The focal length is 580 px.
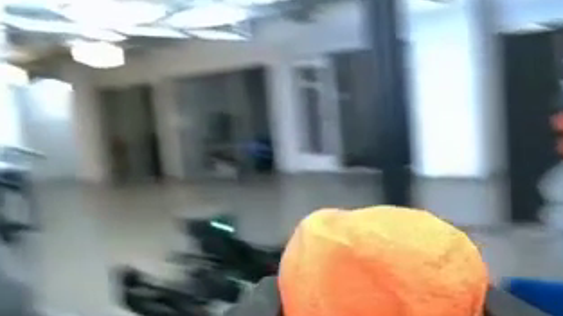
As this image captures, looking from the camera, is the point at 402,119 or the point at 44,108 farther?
the point at 44,108

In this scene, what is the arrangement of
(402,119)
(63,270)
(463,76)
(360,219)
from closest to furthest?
(360,219)
(402,119)
(63,270)
(463,76)

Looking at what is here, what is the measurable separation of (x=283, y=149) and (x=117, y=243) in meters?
1.78

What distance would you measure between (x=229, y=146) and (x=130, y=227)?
48.69 inches

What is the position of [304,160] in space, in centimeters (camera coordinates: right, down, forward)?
(23.2, 3.6, 562.7)

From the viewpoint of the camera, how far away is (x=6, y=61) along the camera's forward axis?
516.1 cm

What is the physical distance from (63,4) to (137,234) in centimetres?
206.2

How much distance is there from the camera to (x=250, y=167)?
5717 mm

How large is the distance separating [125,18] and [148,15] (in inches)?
8.27

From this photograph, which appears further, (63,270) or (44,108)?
(44,108)

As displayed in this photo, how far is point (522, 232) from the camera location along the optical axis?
4.17 m

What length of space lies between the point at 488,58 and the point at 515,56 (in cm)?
67.0

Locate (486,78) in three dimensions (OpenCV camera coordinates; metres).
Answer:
(1.647, -0.636, 4.640)

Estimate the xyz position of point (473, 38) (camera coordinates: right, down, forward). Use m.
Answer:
(1.545, -0.951, 4.661)

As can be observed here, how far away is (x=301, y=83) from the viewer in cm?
550.6

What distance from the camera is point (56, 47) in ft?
18.12

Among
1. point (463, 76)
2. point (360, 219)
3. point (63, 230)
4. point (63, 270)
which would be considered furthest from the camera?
point (63, 230)

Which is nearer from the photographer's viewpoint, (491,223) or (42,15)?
(491,223)

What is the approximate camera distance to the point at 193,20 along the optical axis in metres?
5.51

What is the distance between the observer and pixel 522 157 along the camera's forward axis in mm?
4010

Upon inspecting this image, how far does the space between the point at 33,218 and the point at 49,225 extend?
0.17m

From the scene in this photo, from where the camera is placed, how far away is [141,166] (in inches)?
229.19

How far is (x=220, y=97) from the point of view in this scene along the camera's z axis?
5.67 metres
